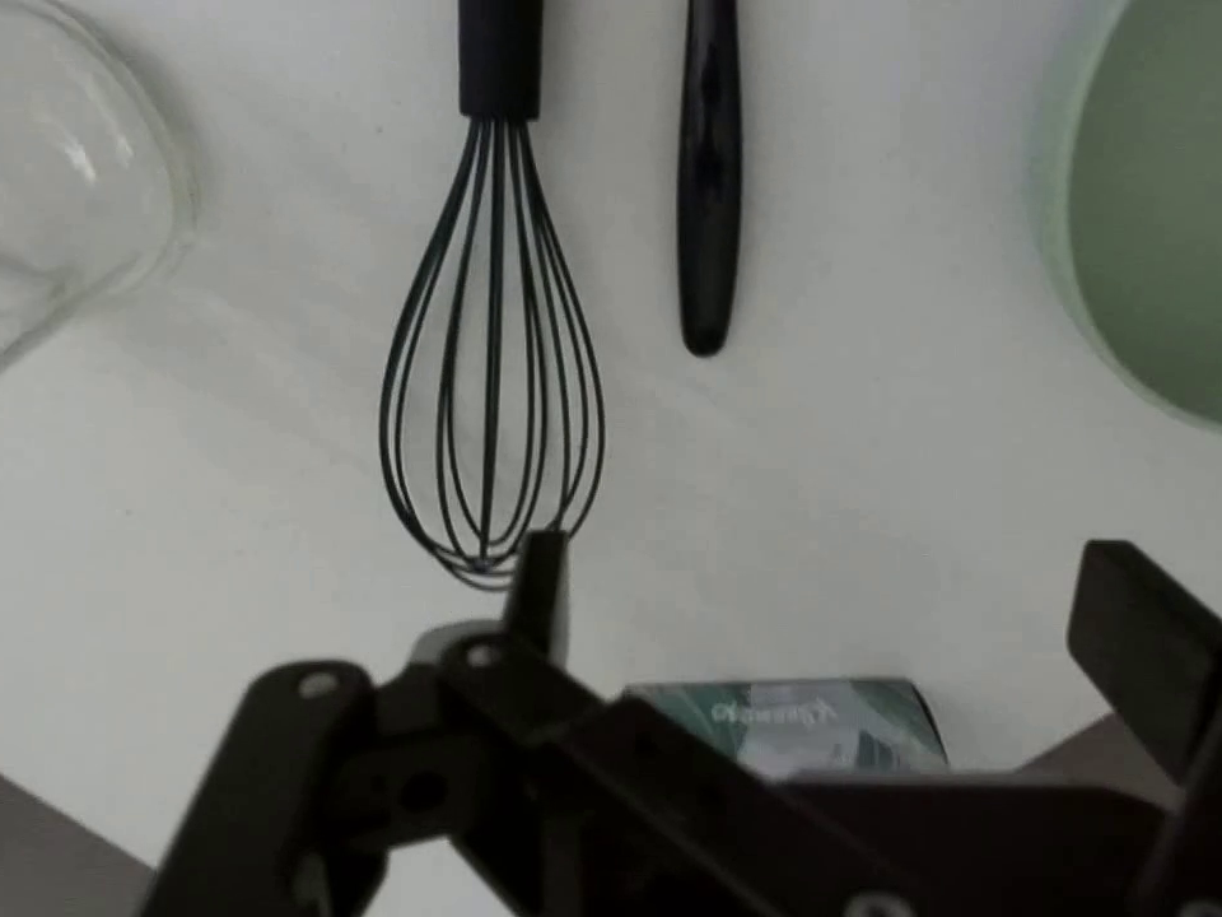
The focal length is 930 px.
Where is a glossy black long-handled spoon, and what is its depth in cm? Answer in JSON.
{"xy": [709, 129], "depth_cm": 25.7}
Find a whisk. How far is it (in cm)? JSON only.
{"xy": [533, 488], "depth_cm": 31.9}
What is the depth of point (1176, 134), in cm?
26.7
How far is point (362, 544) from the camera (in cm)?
32.8
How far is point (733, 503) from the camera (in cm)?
32.7
